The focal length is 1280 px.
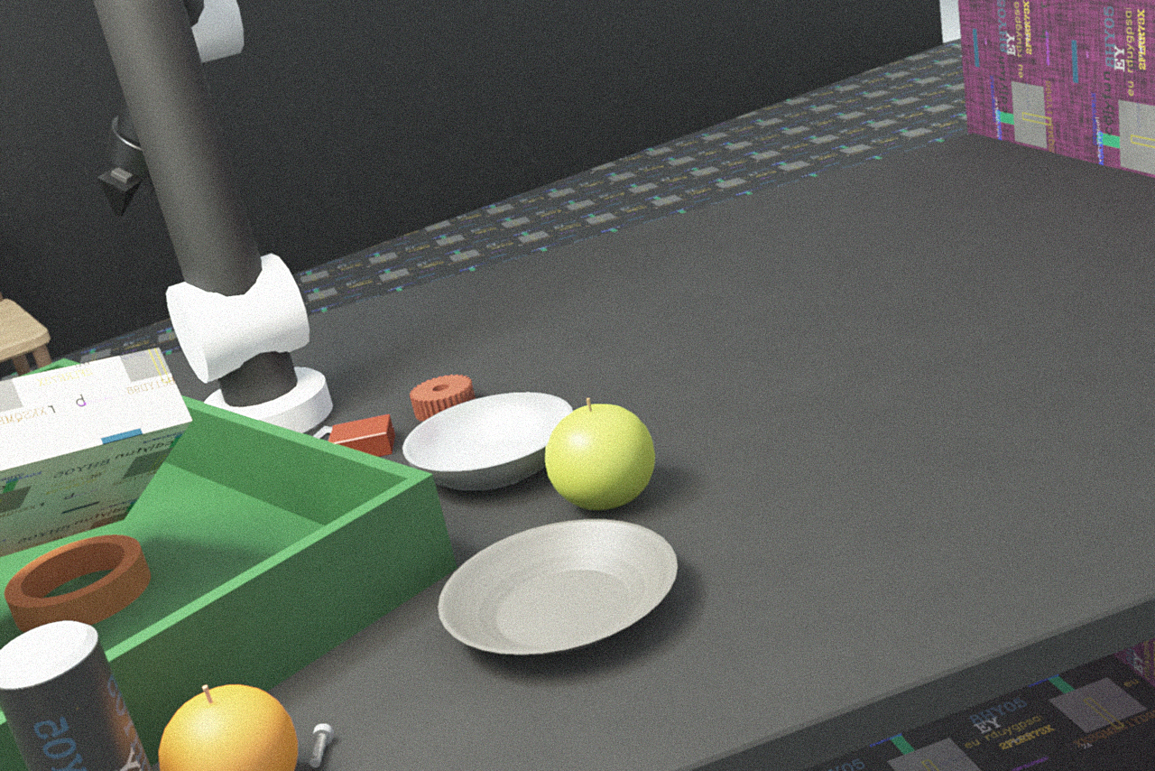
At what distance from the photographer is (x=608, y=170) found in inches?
192.67

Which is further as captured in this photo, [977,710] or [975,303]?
[977,710]

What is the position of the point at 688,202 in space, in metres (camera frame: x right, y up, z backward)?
(0.369, 0.606, -4.250)

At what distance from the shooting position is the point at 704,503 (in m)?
0.916

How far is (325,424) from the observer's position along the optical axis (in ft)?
3.918

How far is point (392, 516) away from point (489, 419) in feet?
0.785

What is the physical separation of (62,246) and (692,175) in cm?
211.5

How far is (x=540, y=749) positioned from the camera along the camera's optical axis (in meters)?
0.698

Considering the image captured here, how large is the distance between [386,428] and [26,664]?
0.503m

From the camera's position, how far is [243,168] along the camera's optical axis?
4208 mm

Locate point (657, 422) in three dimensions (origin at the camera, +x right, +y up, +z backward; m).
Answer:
(0.066, -0.031, -1.056)

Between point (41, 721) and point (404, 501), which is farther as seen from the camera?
point (404, 501)

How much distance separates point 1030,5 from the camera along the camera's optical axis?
1509 millimetres

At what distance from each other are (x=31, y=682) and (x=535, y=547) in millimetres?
351

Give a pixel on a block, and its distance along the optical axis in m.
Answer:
[366, 435], 1.095 m

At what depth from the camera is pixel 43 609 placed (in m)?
0.909

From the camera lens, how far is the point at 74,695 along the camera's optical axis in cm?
62.0

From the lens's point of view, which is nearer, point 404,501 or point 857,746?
point 857,746
